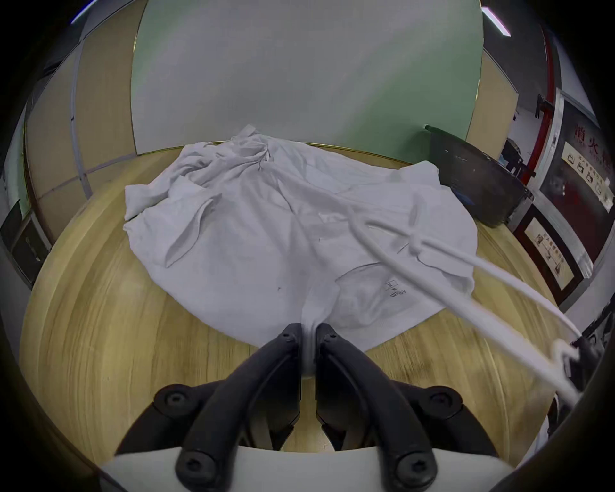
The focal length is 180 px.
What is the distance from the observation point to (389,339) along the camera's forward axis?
121mm

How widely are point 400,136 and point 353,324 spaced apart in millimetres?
582

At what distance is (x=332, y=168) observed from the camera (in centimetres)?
31.4

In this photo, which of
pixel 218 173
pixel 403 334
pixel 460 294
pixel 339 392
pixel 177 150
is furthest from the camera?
pixel 177 150

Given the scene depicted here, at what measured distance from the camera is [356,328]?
12.2 cm

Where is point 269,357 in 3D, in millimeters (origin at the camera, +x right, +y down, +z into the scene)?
(-17, 49, 70)

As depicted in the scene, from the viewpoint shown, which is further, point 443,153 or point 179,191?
point 443,153

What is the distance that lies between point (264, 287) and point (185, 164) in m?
0.244

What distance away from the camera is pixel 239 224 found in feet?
0.580

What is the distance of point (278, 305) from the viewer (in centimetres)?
12.8

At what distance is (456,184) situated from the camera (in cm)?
32.7

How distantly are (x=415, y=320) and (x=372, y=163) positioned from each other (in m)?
0.419

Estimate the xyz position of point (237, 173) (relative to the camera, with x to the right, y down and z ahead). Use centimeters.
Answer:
(-10.5, -11.1, 24.8)

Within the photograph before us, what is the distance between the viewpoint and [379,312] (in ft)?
0.432

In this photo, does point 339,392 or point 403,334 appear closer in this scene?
point 339,392

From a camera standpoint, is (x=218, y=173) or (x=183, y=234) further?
(x=218, y=173)

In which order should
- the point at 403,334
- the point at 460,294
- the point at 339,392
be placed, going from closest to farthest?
the point at 339,392 → the point at 403,334 → the point at 460,294

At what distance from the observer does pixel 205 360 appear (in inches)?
3.71

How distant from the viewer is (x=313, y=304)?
125mm

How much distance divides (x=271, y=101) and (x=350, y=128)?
228 mm

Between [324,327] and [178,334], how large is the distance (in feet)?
0.347

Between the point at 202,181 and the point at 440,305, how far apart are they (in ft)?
1.078

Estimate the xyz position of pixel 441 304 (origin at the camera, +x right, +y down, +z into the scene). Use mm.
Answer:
(132, 57, 144)
